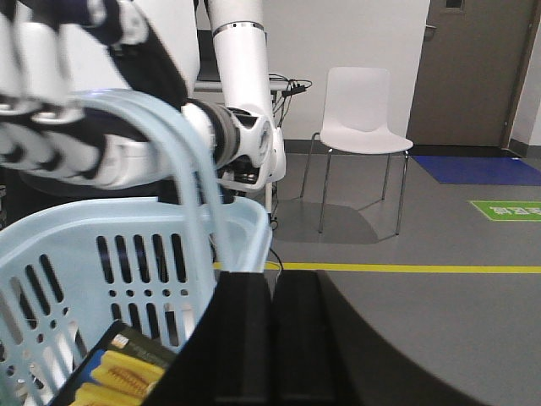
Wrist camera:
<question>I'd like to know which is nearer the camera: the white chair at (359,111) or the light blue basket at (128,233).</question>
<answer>The light blue basket.</answer>
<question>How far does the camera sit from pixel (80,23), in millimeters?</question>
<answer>247 mm.</answer>
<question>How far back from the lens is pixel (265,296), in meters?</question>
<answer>0.102 m.</answer>
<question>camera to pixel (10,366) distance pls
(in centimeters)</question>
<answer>31.7 cm.</answer>
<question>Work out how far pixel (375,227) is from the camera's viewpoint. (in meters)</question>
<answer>2.234 m.</answer>
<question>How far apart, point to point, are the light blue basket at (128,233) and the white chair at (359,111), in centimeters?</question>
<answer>218.4 cm.</answer>
